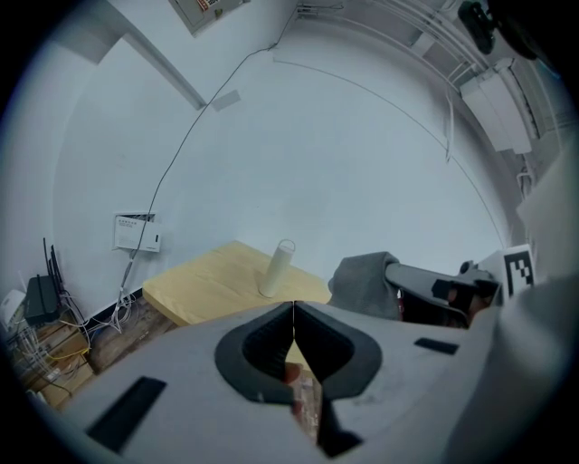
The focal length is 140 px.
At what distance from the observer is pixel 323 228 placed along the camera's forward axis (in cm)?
78.5

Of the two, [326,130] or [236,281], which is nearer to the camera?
[236,281]

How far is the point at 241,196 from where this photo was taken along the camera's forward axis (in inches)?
30.55

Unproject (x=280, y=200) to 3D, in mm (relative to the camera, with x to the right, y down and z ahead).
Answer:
(-55, -179, 773)

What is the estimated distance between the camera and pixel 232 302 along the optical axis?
0.341 m

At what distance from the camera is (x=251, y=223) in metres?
0.795

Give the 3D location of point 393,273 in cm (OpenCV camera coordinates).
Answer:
(12.2, 4.9, 13.7)

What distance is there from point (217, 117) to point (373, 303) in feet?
3.957

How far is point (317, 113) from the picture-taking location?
0.697 meters

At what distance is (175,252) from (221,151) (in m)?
0.793

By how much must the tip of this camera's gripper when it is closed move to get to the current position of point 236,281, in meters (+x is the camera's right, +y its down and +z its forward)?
(-0.195, 0.119, 0.330)

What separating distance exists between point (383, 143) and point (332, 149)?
370 mm

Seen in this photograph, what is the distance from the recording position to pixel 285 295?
48.3cm

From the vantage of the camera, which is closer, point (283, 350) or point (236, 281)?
point (283, 350)

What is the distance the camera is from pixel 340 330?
0.201 feet

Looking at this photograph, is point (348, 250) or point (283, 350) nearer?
point (283, 350)

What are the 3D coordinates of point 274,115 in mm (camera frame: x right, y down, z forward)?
(-100, -735, 706)

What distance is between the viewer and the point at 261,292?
17.02 inches

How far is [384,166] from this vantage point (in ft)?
2.374

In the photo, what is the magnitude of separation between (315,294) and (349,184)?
2.093 feet

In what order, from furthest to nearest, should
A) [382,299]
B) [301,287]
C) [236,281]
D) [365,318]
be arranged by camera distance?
[301,287] > [236,281] > [382,299] > [365,318]

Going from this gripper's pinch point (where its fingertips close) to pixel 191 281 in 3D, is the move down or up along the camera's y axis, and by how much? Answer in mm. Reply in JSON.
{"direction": "down", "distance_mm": 90}

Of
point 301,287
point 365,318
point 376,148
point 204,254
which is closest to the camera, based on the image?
point 365,318

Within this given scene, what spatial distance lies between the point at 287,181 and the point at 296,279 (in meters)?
0.538

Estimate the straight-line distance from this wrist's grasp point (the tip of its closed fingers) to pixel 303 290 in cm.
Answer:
51.3

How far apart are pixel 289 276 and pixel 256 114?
1.003 metres

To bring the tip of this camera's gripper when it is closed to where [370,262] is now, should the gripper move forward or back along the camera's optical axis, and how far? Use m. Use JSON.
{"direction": "forward", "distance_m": 0.057}
